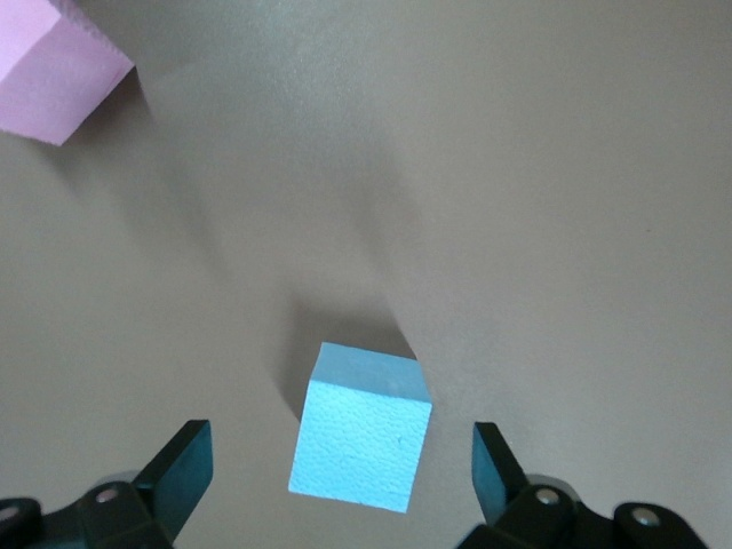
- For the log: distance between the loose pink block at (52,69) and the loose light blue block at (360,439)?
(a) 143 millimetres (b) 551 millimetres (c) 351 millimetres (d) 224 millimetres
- (d) 224 millimetres
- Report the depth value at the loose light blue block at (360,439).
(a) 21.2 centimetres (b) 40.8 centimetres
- (a) 21.2 centimetres
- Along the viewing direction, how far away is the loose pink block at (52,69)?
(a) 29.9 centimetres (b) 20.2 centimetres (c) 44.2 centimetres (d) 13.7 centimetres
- (b) 20.2 centimetres
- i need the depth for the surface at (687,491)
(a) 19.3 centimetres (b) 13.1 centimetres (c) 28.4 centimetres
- (c) 28.4 centimetres
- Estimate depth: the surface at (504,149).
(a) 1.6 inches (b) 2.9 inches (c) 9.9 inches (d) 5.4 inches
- (c) 9.9 inches
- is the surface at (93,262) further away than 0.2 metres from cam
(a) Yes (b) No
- (a) Yes
